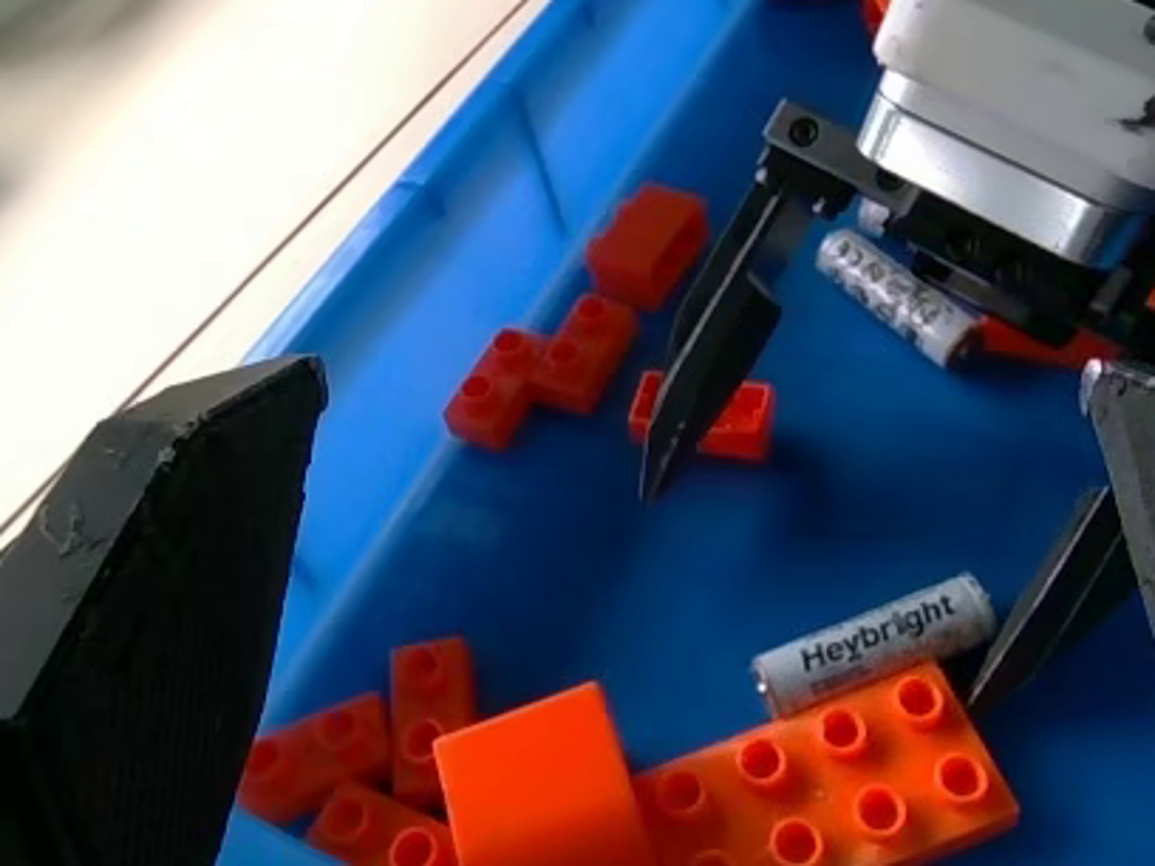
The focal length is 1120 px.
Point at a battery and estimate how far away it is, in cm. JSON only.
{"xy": [949, 618], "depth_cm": 20.5}
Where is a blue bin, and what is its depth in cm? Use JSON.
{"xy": [910, 476], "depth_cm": 24.2}
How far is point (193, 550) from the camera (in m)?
0.072
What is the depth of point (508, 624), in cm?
23.4
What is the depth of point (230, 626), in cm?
7.7
